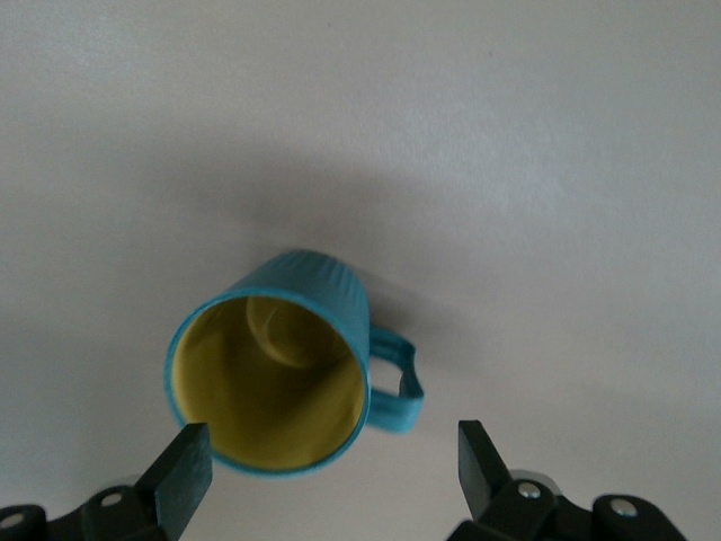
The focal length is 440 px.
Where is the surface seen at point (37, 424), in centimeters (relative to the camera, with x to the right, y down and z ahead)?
(-22.2, 10.4, 29.5)

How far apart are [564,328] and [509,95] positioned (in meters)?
0.136

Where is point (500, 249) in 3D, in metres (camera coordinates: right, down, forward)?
(0.078, -0.013, 0.248)

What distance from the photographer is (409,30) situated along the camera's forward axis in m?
0.225

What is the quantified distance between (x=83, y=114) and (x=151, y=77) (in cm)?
4.6

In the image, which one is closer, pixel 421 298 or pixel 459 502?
pixel 421 298

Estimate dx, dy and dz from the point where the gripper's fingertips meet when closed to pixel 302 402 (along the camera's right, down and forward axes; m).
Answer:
(-0.022, 0.011, 0.071)

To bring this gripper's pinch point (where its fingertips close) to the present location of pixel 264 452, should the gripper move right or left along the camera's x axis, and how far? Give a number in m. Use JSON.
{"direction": "left", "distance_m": 0.033}

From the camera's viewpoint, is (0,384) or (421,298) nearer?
(421,298)

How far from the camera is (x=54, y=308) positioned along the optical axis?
27.4 centimetres

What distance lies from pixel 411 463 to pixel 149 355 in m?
0.183

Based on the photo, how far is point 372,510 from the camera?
0.293 m

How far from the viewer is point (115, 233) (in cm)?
26.0

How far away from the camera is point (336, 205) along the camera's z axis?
24.8cm

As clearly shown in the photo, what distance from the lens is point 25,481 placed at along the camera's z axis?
0.307 meters

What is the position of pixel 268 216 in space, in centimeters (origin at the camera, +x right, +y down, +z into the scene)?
(-5.5, -3.2, 25.2)

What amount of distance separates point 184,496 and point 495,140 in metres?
0.214

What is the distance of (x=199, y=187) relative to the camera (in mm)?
251

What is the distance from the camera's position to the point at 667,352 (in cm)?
25.5

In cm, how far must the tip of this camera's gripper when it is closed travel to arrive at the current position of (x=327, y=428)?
4.3

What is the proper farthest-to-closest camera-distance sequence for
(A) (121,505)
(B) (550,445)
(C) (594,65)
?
(B) (550,445), (C) (594,65), (A) (121,505)

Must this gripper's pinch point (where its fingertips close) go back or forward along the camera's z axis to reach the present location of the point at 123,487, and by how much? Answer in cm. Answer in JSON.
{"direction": "back", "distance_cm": 5.3}

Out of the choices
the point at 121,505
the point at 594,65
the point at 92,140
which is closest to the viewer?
the point at 121,505

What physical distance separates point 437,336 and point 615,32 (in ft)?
0.610

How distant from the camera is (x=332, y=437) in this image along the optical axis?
19.4 cm

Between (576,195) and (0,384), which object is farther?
(0,384)

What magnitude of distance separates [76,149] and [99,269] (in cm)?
7.2
